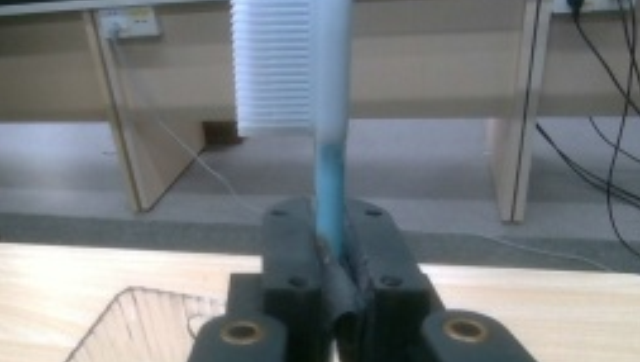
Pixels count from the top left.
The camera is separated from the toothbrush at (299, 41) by 3 inches.
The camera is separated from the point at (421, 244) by 62 inches.
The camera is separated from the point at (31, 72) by 66 inches.
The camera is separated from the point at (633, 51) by 52 inches.
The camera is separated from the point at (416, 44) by 57 inches.
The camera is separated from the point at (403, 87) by 60 inches.
